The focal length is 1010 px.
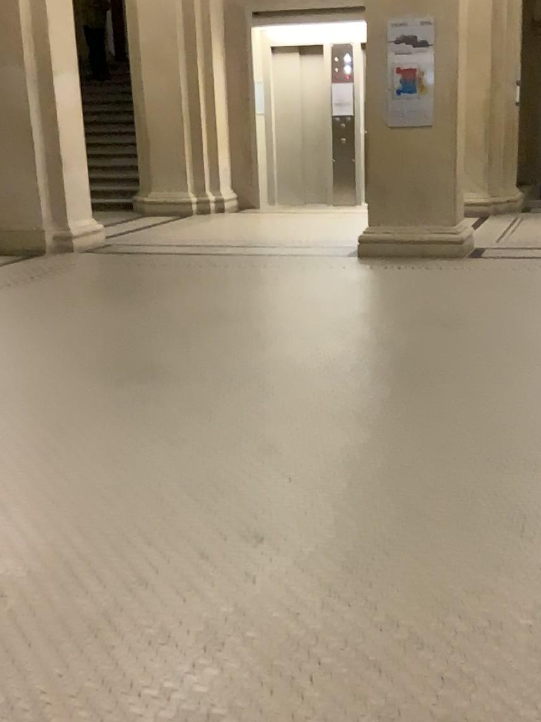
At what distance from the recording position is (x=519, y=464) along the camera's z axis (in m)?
3.91

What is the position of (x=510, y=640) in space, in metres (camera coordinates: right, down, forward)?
(0.64, 0.74, 2.65)

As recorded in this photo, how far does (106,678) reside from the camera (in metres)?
2.57

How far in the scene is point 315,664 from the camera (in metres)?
2.59

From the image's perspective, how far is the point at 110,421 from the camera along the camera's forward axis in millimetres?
4648

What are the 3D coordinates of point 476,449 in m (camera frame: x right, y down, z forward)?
(0.84, 0.37, 4.08)

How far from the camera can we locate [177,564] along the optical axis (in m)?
3.20

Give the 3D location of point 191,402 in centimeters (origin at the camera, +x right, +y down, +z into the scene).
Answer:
(-38, 20, 488)

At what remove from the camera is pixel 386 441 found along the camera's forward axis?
13.9ft

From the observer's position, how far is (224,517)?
3.54 meters

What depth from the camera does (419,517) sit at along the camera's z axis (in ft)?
11.4

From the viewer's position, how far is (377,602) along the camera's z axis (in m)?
2.89
